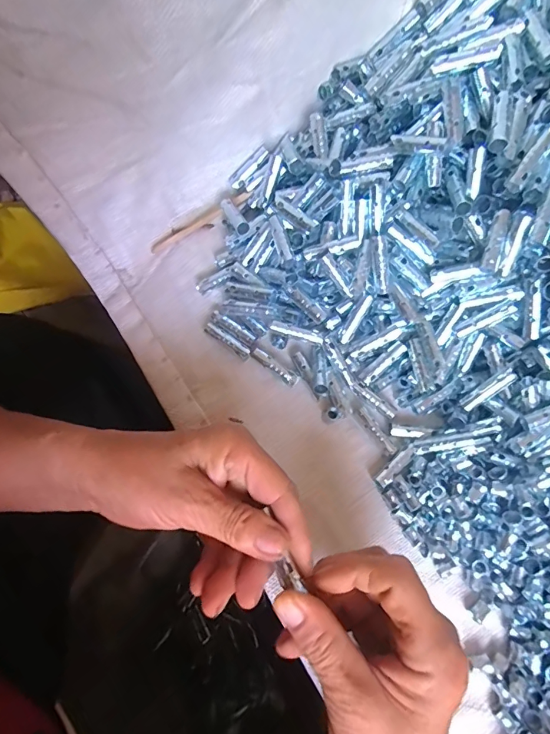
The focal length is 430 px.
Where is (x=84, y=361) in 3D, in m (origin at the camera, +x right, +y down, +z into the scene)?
(-0.192, -0.006, 0.432)

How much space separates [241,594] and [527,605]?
0.193 metres

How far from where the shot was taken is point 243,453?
0.224m

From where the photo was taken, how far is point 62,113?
245 millimetres

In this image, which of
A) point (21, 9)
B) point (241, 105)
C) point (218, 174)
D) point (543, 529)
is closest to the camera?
point (21, 9)

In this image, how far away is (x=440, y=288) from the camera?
11.89 inches

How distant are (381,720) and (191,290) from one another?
0.283 meters

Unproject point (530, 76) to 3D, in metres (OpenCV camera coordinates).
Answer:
(0.163, -0.185, 0.274)

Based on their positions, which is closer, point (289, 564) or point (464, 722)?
point (289, 564)

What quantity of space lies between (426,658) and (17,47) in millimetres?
336

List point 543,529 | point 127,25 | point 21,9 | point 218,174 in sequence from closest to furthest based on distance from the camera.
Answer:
point 21,9
point 127,25
point 543,529
point 218,174

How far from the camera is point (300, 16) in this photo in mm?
253

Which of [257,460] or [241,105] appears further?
[241,105]

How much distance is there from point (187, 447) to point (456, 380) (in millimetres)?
195

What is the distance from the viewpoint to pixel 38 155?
0.261m

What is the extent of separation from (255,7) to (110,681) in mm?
691

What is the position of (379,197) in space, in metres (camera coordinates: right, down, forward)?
(0.071, -0.115, 0.291)

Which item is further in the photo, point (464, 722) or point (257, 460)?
point (464, 722)

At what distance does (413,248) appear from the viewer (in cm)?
29.5

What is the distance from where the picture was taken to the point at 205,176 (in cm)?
34.1

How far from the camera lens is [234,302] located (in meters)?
0.312

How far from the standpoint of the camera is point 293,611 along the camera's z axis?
7.87 inches

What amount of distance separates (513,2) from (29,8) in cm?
27.9
